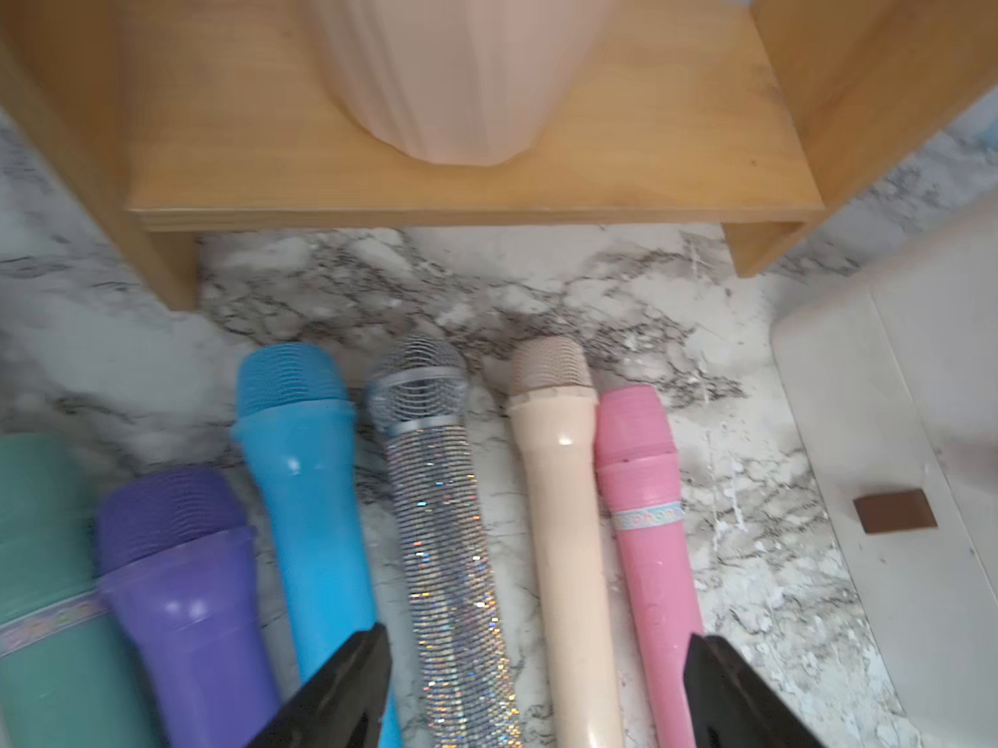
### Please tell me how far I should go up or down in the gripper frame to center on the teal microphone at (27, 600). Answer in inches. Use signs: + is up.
-1.3

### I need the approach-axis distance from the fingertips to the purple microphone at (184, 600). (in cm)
4.9

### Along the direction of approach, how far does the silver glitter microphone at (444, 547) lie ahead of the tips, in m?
0.086

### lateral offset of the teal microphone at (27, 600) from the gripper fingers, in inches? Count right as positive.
-6.7

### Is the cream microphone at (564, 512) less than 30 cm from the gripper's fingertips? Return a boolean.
true

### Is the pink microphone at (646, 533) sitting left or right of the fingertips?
right

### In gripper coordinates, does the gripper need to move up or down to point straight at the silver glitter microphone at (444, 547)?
down

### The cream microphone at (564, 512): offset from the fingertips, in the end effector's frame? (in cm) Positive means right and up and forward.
(1.4, -5.6, 11.0)

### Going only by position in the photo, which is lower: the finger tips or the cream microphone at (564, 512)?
the finger tips

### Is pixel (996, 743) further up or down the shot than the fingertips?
down

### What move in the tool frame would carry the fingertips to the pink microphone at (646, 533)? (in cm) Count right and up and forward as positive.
(5.7, -7.0, 11.2)

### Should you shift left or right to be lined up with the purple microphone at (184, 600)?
left

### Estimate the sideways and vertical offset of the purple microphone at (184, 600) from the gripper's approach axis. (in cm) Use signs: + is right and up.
(-12.6, -4.3)

